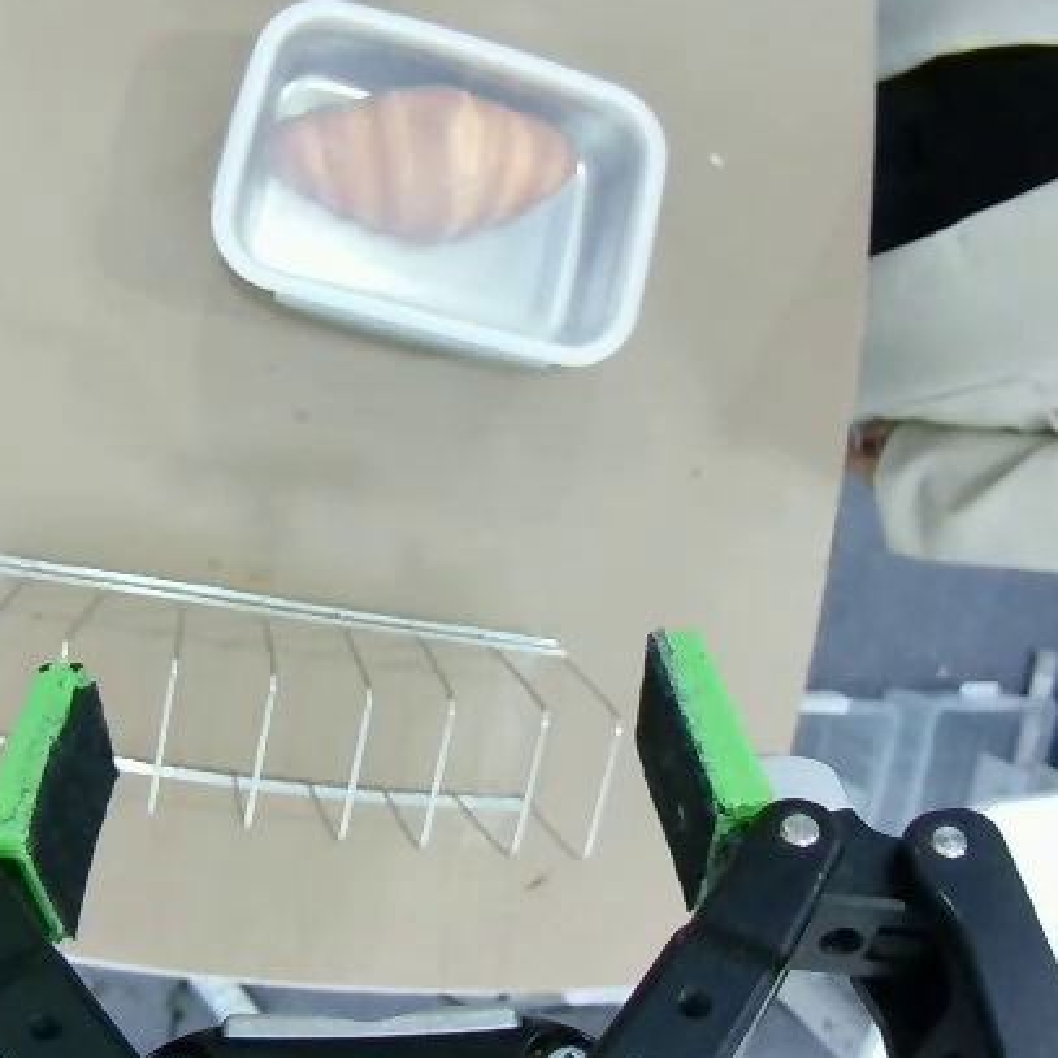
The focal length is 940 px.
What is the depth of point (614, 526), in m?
0.48
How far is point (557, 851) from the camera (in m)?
0.48
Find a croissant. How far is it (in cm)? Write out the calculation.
Location: (422, 165)
Edges: (274, 163), (575, 163)
Size in the image = 575 - 274 = 301 px
True size ~ 14.3 cm
Distance from the camera = focal length * true size / size in the image = 940 * 14.3 / 301 = 44.7 cm
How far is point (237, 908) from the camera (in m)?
0.45
